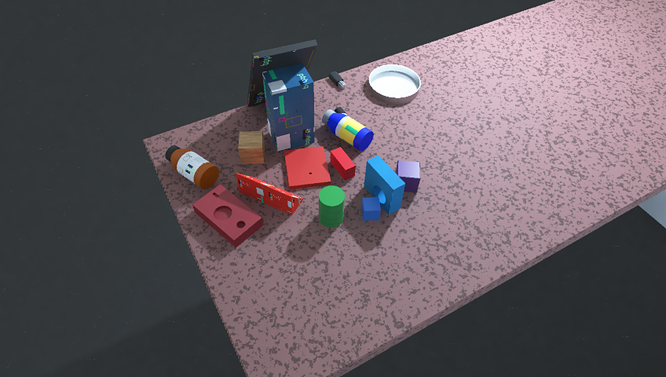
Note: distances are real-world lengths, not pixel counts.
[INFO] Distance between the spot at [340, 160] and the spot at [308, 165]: 0.061m
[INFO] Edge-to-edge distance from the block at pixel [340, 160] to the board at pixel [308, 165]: 0.008m
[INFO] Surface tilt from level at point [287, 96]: 90°
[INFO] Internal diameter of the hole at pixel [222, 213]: 0.030m
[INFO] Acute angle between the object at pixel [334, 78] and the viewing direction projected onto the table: 33°
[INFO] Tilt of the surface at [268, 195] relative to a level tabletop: 90°
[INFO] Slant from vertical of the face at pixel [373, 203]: 90°
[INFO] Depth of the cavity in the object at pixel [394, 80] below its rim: 0.014m
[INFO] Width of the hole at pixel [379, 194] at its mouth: 0.034m
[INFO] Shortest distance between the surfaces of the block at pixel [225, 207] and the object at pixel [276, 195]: 0.020m
